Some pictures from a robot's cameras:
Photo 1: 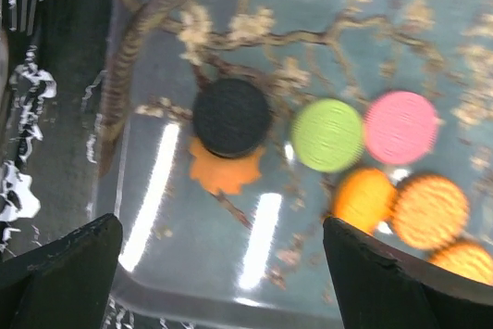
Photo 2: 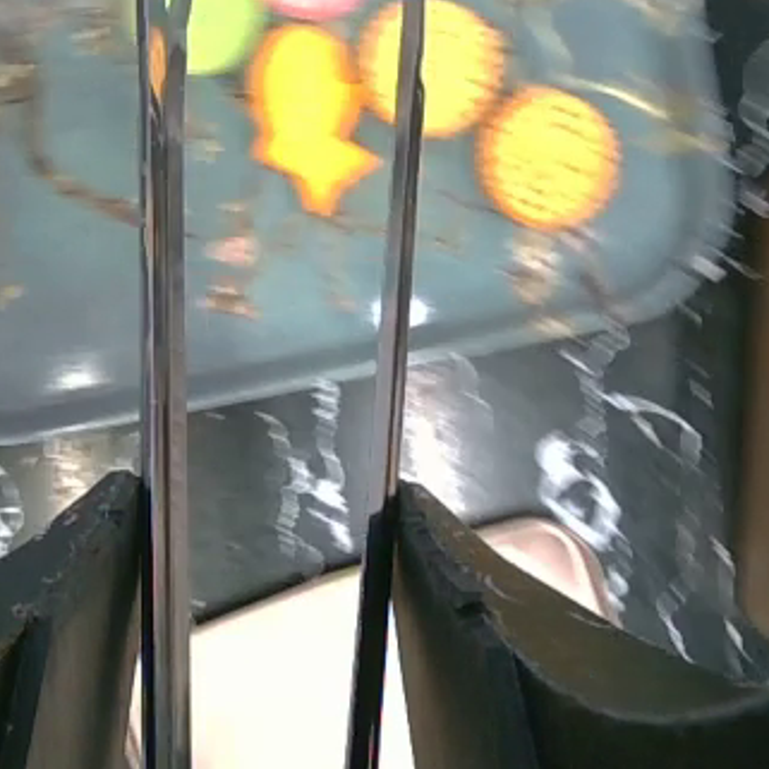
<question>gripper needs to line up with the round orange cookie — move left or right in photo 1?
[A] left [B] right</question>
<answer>B</answer>
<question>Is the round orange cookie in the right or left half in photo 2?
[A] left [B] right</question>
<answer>B</answer>
